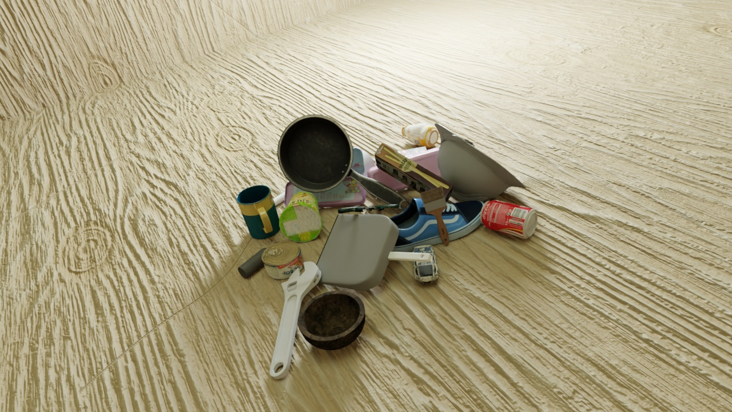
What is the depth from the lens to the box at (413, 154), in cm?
133.6
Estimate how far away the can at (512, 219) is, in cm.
109.8
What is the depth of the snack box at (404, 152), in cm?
141.9
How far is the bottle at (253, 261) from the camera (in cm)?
117.2
